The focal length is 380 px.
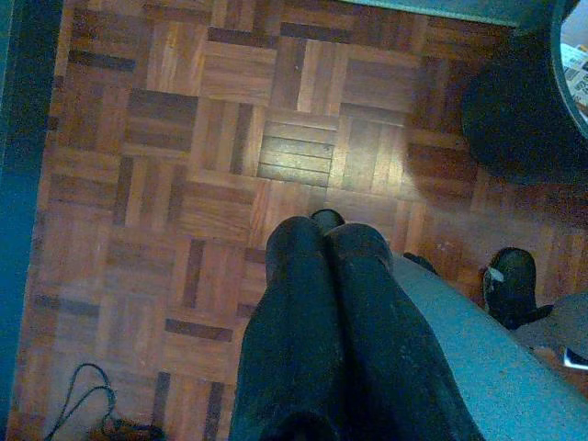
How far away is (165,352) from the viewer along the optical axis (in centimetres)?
66.8

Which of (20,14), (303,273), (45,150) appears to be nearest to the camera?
(303,273)

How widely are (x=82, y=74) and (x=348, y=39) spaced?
1.562 feet

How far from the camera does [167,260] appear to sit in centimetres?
66.2

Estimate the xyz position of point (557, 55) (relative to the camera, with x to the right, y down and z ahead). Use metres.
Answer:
(0.242, -0.153, 0.341)

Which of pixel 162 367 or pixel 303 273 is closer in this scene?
pixel 303 273

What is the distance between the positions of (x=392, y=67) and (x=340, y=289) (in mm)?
646

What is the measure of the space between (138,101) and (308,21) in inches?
12.96

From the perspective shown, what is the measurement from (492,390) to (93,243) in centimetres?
71.1

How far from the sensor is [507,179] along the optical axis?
607mm

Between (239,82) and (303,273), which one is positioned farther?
(239,82)

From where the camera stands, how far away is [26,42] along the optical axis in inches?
23.39

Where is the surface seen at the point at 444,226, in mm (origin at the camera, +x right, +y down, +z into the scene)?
(255, 10, 638)

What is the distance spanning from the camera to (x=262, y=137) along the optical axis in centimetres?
64.7

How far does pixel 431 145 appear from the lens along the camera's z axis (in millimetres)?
635

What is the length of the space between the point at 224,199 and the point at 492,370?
58.6cm

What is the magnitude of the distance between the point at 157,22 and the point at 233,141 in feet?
0.817

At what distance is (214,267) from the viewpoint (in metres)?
0.657

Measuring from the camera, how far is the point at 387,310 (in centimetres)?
6.2

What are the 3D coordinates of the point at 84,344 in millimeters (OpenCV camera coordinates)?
(-389, 227, 678)

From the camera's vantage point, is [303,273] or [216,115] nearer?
[303,273]

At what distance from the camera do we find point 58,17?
64.5 centimetres

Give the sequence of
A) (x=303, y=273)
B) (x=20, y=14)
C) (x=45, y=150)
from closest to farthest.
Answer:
(x=303, y=273)
(x=20, y=14)
(x=45, y=150)
